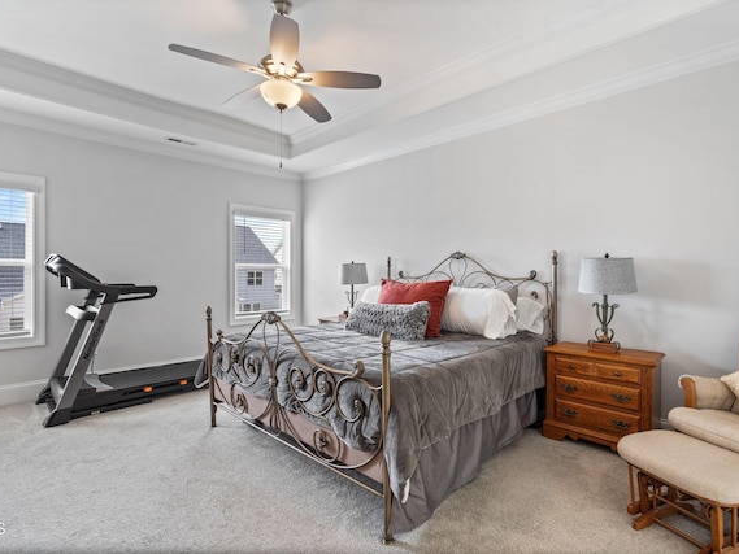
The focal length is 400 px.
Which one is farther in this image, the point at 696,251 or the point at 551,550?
the point at 696,251

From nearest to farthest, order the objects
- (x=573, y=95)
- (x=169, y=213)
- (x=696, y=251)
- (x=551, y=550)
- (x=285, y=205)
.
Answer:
(x=551, y=550) < (x=696, y=251) < (x=573, y=95) < (x=169, y=213) < (x=285, y=205)

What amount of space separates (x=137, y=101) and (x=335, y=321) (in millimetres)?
3025

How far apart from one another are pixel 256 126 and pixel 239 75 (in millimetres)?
1301

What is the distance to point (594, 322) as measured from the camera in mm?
3239

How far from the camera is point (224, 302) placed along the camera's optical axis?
5292mm

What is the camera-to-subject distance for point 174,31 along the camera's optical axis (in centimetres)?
282

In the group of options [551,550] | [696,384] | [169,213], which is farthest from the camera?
[169,213]

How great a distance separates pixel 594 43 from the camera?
2.65 meters

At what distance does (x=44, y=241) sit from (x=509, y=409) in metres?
4.48

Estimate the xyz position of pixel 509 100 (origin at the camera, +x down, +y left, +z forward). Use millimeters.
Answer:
(-1518, -1208, 3448)

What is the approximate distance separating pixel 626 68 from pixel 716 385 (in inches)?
88.0

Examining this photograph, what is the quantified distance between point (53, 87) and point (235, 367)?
113 inches

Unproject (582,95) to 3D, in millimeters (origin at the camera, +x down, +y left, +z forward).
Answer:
(-1490, -1748, 3276)

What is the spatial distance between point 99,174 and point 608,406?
5132 millimetres

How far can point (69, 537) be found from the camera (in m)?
1.96

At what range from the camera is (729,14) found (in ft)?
7.52

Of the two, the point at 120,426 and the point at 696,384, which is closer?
the point at 696,384

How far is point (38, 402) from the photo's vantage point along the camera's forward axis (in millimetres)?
3847

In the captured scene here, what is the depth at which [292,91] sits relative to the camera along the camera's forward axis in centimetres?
266

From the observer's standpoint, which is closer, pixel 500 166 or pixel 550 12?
pixel 550 12

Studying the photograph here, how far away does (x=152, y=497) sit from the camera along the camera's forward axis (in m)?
2.30

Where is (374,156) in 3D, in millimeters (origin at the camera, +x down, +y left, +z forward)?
(-1497, -68, 5008)
